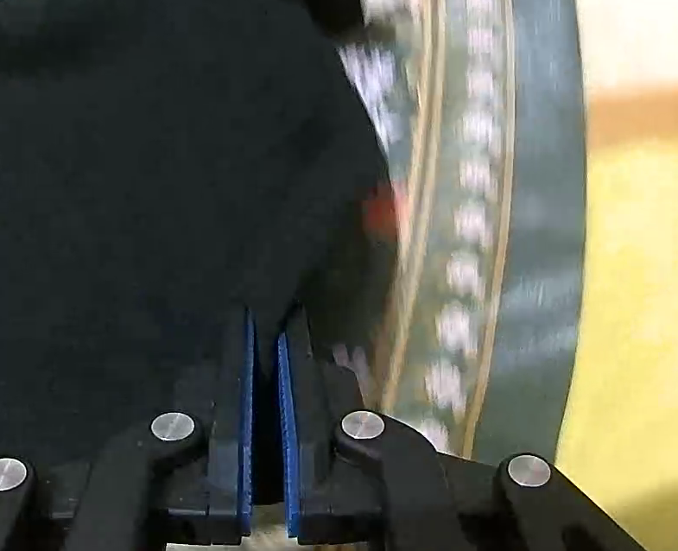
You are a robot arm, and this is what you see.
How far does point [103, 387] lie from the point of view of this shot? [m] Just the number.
0.157
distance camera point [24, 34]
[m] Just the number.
0.202
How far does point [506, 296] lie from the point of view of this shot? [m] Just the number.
0.171
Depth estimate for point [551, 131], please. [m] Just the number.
0.178
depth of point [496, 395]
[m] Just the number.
0.161
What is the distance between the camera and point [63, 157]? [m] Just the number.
0.185
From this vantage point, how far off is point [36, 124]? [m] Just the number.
0.192
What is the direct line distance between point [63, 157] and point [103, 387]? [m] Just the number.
0.093
